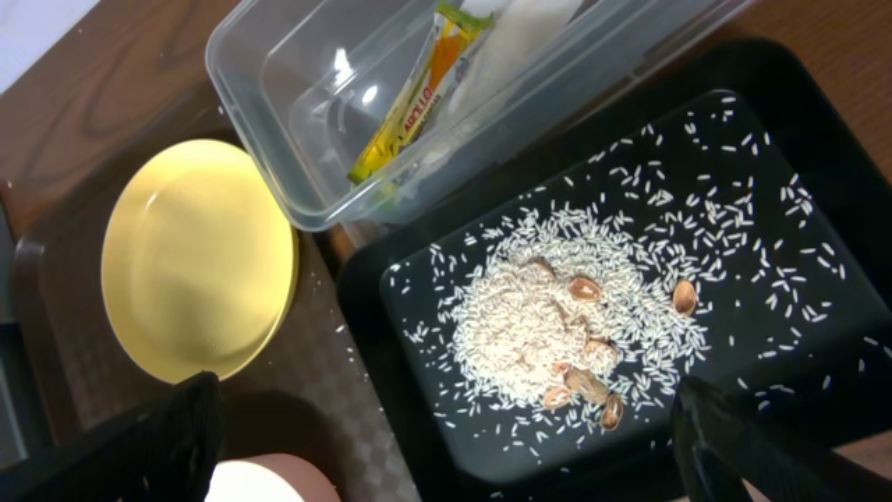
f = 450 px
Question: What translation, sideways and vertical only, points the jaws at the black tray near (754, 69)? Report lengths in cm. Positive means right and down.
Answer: 16.7, -5.9

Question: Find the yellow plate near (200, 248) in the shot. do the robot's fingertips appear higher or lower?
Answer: Lower

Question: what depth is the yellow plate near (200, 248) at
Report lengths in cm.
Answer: 35.7

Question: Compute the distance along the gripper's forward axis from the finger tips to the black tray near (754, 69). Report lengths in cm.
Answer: 18.8

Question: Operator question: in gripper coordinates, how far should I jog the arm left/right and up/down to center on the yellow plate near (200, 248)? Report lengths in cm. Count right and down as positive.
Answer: -19.4, 7.7

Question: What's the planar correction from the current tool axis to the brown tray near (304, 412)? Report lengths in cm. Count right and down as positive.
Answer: -9.9, 16.7

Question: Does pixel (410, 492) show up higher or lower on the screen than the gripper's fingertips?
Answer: Lower

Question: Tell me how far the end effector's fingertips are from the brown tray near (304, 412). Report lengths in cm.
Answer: 25.9

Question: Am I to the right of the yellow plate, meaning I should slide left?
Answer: Yes

